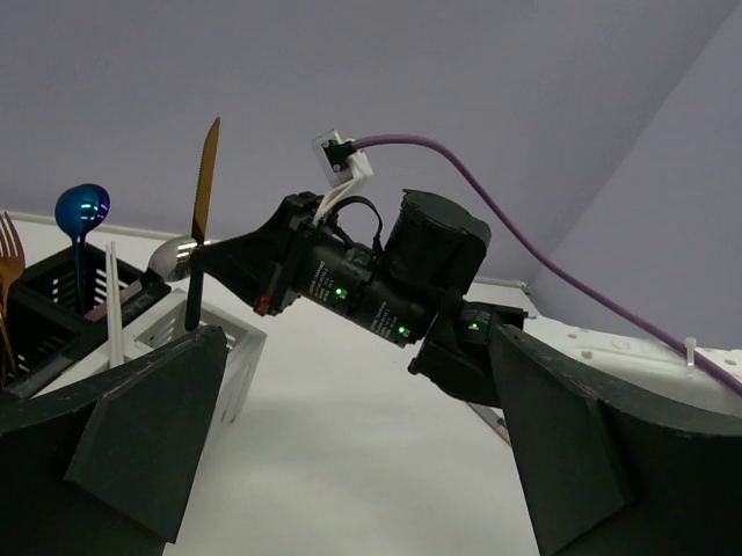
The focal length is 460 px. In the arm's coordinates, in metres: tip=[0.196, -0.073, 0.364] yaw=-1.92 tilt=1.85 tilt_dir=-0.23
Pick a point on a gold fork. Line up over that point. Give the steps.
Gold fork: pixel (12, 248)
Spot straight below the gripper: below the picture
Gap right in the picture ≈ -0.248 m
Gap up in the picture ≈ 0.219 m
Picture right, in the arm's axes = (cos(yaw), sin(yaw)) = (cos(-1.92), sin(-1.92)) = (-0.342, -0.940)
Picture up, in the arm's axes = (-sin(yaw), cos(yaw)) = (0.940, -0.342)
Move = gap right × picture right + gap up × picture up = -0.248 × (-0.342, -0.940) + 0.219 × (0.940, -0.342) = (0.291, 0.158) m
Target = tip + move = (0.196, -0.073) + (0.291, 0.158) = (0.487, 0.085) m
Distance to move = √(0.291² + 0.158²) = 0.331 m
Lined up before the move (within 0.02 m)? 0.331 ≥ 0.02, so no
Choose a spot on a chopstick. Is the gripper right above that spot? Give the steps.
Chopstick: pixel (111, 266)
Spot straight below the gripper: below the picture
Gap right in the picture ≈ -0.162 m
Gap up in the picture ≈ 0.206 m
Picture right, in the arm's axes = (cos(yaw), sin(yaw)) = (cos(-1.92), sin(-1.92)) = (-0.342, -0.940)
Picture up, in the arm's axes = (-sin(yaw), cos(yaw)) = (0.940, -0.342)
Move = gap right × picture right + gap up × picture up = -0.162 × (-0.342, -0.940) + 0.206 × (0.940, -0.342) = (0.249, 0.082) m
Target = tip + move = (0.196, -0.073) + (0.249, 0.082) = (0.445, 0.009) m
Distance to move = √(0.249² + 0.082²) = 0.262 m
Lined up (within 0.02 m)? 0.262 ≥ 0.02, so no
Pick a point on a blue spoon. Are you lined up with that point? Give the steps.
Blue spoon: pixel (81, 209)
Spot straight below the gripper: below the picture
Gap right in the picture ≈ -0.231 m
Gap up in the picture ≈ 0.295 m
Picture right, in the arm's axes = (cos(yaw), sin(yaw)) = (cos(-1.92), sin(-1.92)) = (-0.342, -0.940)
Picture up, in the arm's axes = (-sin(yaw), cos(yaw)) = (0.940, -0.342)
Move = gap right × picture right + gap up × picture up = -0.231 × (-0.342, -0.940) + 0.295 × (0.940, -0.342) = (0.356, 0.116) m
Target = tip + move = (0.196, -0.073) + (0.356, 0.116) = (0.552, 0.043) m
Distance to move = √(0.356² + 0.116²) = 0.374 m
Lined up (within 0.02 m)? 0.374 ≥ 0.02, so no
